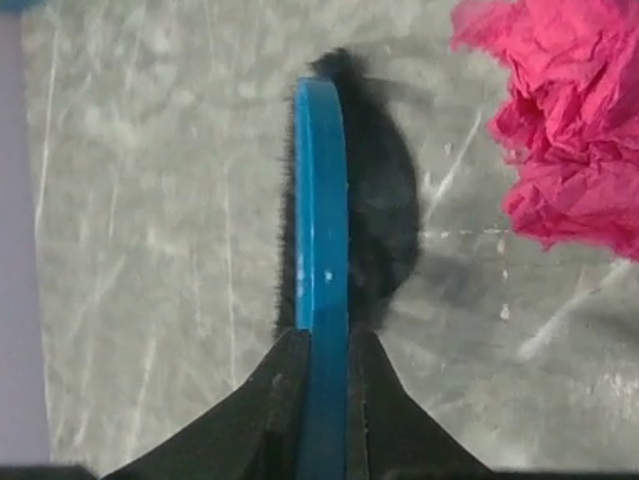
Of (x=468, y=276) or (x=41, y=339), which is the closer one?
(x=468, y=276)

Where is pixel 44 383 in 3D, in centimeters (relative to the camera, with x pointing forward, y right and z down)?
(46.3, -17.1, 9.0)

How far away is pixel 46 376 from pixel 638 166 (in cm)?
37.7

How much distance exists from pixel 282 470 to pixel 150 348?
229 mm

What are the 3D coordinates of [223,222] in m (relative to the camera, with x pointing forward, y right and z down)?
(0.259, -0.033, -0.006)

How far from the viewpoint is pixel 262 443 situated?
0.088 meters

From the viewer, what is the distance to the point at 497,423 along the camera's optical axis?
17.6cm

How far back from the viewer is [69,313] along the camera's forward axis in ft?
1.251

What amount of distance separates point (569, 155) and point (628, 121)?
0.012m

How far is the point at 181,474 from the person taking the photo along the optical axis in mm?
77

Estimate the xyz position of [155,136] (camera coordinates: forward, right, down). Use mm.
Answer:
(288, -64, -40)

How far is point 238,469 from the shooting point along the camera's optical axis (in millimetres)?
79

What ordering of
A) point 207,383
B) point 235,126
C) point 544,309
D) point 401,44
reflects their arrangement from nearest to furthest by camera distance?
1. point 544,309
2. point 401,44
3. point 235,126
4. point 207,383

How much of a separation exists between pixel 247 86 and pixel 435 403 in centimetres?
11.7

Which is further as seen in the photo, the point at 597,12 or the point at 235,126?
the point at 235,126

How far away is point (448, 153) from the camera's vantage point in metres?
0.177

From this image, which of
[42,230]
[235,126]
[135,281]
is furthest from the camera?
[42,230]

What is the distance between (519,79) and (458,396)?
0.086 meters

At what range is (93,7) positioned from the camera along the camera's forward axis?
314mm

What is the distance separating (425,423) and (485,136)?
92 millimetres

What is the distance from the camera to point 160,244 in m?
0.296

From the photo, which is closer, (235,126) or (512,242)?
(512,242)

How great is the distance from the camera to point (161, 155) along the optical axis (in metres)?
0.287
